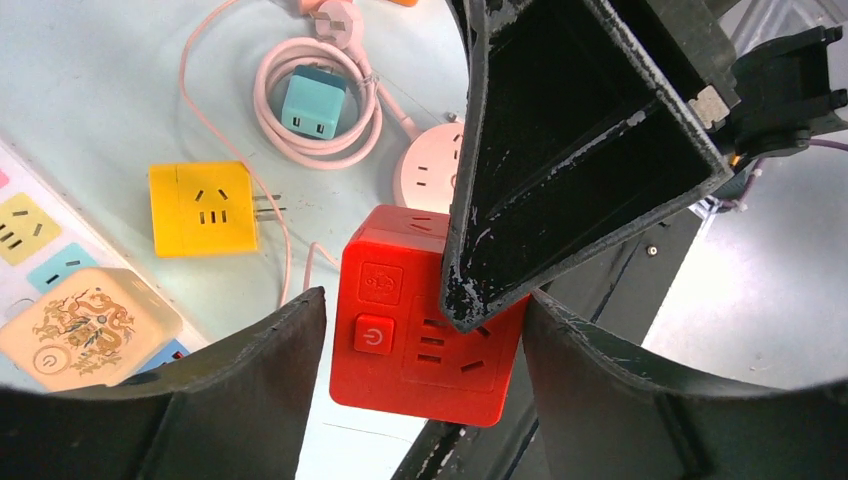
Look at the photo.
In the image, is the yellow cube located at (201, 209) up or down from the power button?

up

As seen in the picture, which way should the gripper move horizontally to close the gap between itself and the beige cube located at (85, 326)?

left

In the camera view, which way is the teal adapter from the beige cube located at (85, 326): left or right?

right

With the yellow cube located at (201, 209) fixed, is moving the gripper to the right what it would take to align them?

nope

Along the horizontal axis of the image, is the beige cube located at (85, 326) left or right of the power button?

left

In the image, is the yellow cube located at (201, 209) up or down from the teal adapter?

down

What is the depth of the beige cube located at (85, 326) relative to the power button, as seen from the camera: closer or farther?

farther

